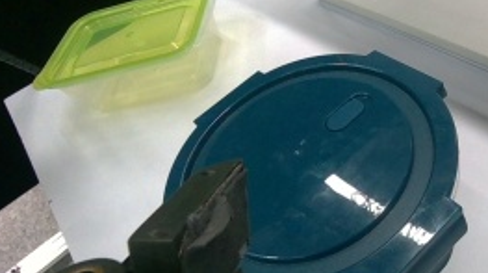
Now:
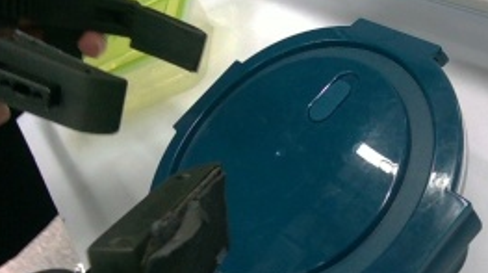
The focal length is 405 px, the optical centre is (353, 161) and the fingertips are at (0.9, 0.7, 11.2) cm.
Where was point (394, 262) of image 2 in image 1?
[395, 250]
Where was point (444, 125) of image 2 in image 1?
[443, 145]
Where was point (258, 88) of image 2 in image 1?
[279, 97]
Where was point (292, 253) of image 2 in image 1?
[305, 237]
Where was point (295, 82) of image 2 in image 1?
[315, 96]
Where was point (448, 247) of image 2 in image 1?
[441, 242]
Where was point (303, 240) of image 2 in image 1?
[315, 227]
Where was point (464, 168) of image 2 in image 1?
[457, 181]
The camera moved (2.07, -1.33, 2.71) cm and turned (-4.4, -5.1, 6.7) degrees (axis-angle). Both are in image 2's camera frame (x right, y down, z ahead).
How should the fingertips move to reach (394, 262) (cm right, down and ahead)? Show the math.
Match in image 1: (395, 250)
Lens distortion: small
Without the rotation = (395, 250) rotated by (4.4, 5.1, -6.7) degrees = (439, 211)
Parallax in y = 211 - 262 = -51 px
Pixels from centre = 211 - 161 = 50 px
Depth = (focal length * move down - pixels from centre * move ahead) / parallax = (405 * (-1.33) - 50 * 2.71) / (-51) = (-538.65 - 135.5) / (-51) = -674.15 / (-51) = 13.2 cm
Right of the camera = (x - centre x) * depth / focal length = (394 - 353) * 13.2 / 405 = 1.3 cm
Down from the camera = (y - centre y) * depth / focal length = (262 - 161) * 13.2 / 405 = 3.3 cm
From the fingertips = (right, down, depth) - fingertips = (1.3, 3.3, 13.2) - (0.9, 0.7, 11.2) = (0.4, 2.6, 2.0) cm
Between the fingers? no
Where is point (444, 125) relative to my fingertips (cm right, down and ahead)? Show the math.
Match in image 1: (443, 145)
Lens distortion: small
Without the rotation = (443, 145) rotated by (4.4, 5.1, -6.7) degrees = (478, 100)
Parallax in x = 478 - 444 = 34 px
Pixels from centre = 478 - 353 = 125 px
Depth = (focal length * move right - pixels from centre * move ahead) / parallax = (405 * 2.07 - 125 * 2.71) / 34 = (838.35 - 338.75) / 34 = 499.6 / 34 = 14.7 cm
Right of the camera = (x - centre x) * depth / focal length = (444 - 353) * 14.7 / 405 = 3.3 cm
Down from the camera = (y - centre y) * depth / focal length = (125 - 161) * 14.7 / 405 = -1.3 cm
From the fingertips = (right, down, depth) - fingertips = (3.3, -1.3, 14.7) - (0.9, 0.7, 11.2) = (2.4, -2.0, 3.5) cm
Between the fingers? no
